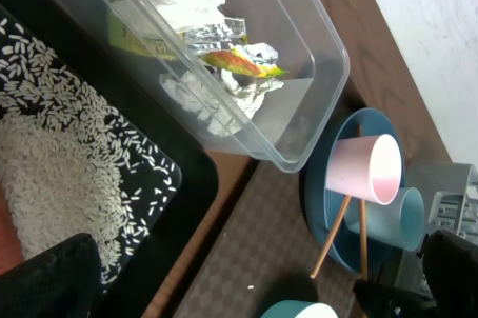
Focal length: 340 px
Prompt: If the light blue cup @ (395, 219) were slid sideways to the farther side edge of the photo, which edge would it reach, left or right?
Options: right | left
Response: left

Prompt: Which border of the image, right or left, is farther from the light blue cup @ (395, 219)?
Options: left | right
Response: left

